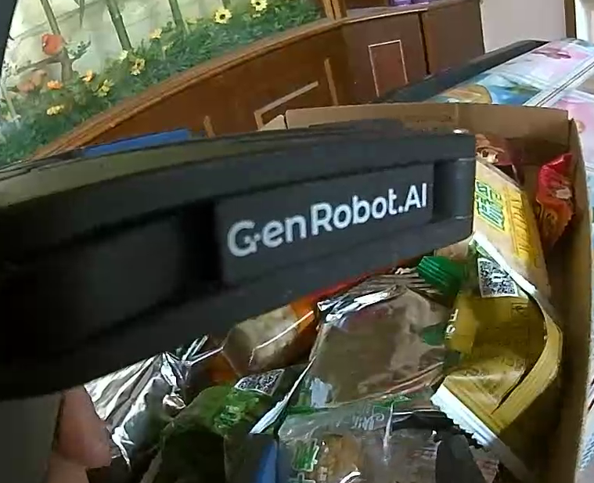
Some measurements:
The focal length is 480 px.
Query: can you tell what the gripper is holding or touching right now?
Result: it's hard to say for sure, but its dark tips near the bottom edge are down among the shiny plastic packets.
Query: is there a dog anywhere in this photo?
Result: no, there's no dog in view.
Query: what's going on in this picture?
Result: a black gripper device labelled genrobot.ai is in front of an open cardboard box full of colourful packaged items, with wooden panelling and a flowery backdrop behind it.
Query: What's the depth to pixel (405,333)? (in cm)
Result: 15.3
